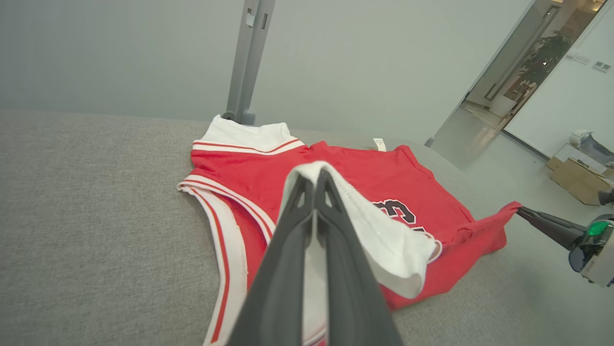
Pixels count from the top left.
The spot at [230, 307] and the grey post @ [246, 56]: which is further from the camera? The grey post @ [246, 56].
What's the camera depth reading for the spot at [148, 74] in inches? 21 inches.
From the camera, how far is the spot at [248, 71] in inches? 25 inches.
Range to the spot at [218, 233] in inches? 8 inches.
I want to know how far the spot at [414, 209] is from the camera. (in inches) 14 inches.
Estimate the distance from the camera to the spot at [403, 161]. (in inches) 18 inches.
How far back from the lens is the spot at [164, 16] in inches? 18 inches.
